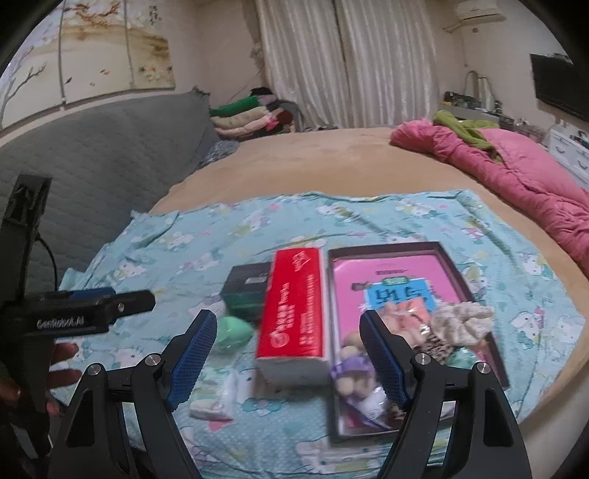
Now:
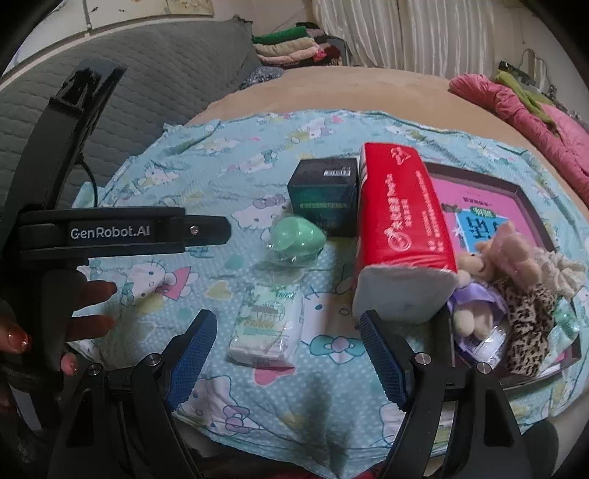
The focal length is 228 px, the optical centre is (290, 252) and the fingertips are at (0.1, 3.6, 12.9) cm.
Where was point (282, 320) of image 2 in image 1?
[221, 389]
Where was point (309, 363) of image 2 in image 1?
[242, 416]
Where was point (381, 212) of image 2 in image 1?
[272, 318]
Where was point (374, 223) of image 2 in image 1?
[267, 326]
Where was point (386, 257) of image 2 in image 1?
[270, 351]
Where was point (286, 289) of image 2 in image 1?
[225, 368]
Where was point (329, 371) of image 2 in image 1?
[255, 421]
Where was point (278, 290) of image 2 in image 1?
[218, 370]
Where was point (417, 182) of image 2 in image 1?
[307, 286]
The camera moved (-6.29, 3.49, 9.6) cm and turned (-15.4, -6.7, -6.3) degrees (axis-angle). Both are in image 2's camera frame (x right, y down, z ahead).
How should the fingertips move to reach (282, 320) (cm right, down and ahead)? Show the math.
Match in image 1: (221, 389)
Lens distortion: too large to triangulate
Estimated depth ≈ 18.4 cm
Right of the camera ≈ -0.7 cm
Down from the camera ≈ 5.7 cm
From the fingertips = (right, down, depth) − fingertips = (-0.7, 5.7, 18.4) − (0.1, 3.6, 12.9) = (-0.8, 2.1, 5.5) cm
Is that point where the fingertips would close? no
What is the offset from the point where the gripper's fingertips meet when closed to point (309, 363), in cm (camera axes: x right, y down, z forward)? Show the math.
Match in image 1: (242, 416)
Lens distortion: too large to triangulate
Estimated depth ≈ 17.4 cm
Right of the camera ≈ 1.6 cm
Down from the camera ≈ 9.3 cm
From the fingertips = (right, down, depth) − fingertips = (1.6, 9.3, 17.4) − (0.1, 3.6, 12.9) = (1.5, 5.7, 4.5) cm
Is that point where the fingertips would close? no
